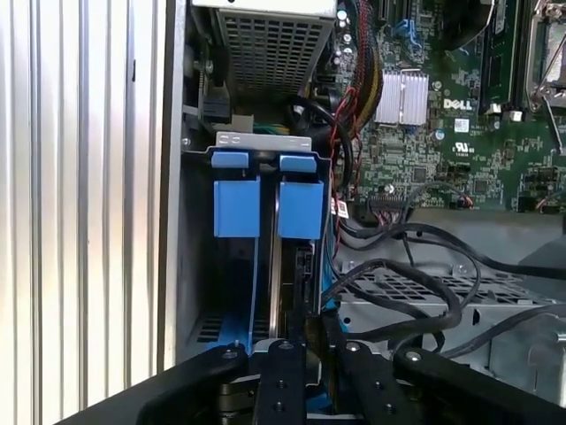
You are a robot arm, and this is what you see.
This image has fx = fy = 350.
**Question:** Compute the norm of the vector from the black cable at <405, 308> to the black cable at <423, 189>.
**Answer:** about 13.1 centimetres

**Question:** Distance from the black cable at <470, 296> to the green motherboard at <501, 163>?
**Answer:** about 14.6 centimetres

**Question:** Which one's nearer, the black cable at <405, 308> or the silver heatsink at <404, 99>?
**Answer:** the black cable

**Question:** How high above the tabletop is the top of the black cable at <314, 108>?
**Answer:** about 10.2 centimetres

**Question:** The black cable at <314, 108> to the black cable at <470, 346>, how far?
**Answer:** about 18.5 centimetres

